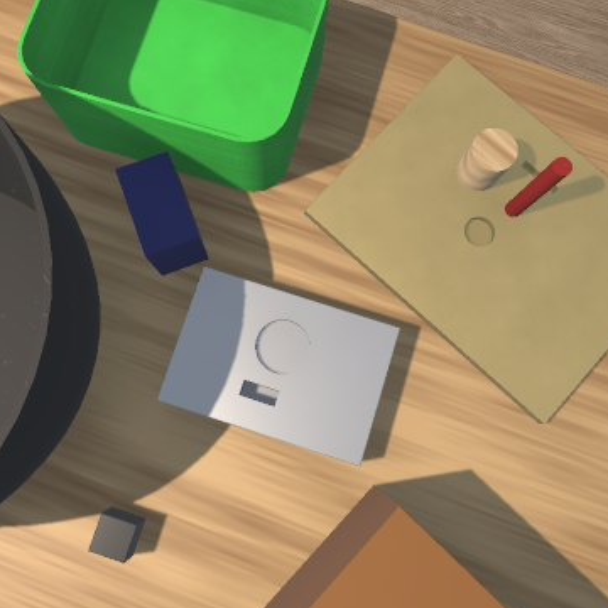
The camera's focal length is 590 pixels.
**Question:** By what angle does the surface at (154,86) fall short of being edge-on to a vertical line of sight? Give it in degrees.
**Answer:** around 90 degrees

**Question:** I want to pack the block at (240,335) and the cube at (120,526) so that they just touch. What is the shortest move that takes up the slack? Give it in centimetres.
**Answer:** around 6.5 cm

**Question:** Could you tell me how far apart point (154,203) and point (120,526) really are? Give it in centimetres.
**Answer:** around 17.2 cm

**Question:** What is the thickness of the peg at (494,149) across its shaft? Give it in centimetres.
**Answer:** around 2.6 cm

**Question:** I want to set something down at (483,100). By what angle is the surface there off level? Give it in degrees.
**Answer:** around 0 degrees

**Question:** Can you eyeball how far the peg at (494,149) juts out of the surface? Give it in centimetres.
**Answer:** around 3.0 cm

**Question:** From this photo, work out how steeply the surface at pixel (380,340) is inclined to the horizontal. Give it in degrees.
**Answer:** around 0 degrees

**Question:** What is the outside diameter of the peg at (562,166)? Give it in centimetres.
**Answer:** around 1.0 cm

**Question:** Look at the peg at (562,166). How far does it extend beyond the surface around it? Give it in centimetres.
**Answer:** around 6.3 cm

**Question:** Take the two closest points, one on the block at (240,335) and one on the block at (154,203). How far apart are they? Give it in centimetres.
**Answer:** around 1.0 cm

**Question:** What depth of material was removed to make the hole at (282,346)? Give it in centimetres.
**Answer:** around 0.3 cm

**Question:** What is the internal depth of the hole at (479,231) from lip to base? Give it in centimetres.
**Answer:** around 0.5 cm

